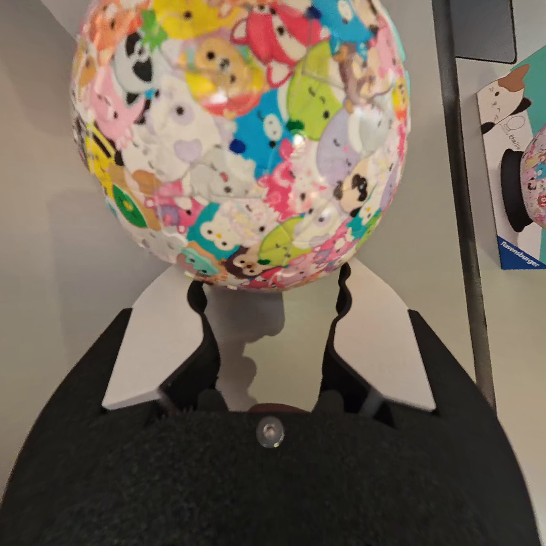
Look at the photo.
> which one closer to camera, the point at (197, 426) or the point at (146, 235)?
The point at (197, 426)
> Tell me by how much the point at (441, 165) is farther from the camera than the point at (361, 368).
~0.164 m
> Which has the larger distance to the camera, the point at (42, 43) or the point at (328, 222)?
The point at (42, 43)
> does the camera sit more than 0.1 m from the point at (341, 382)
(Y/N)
N
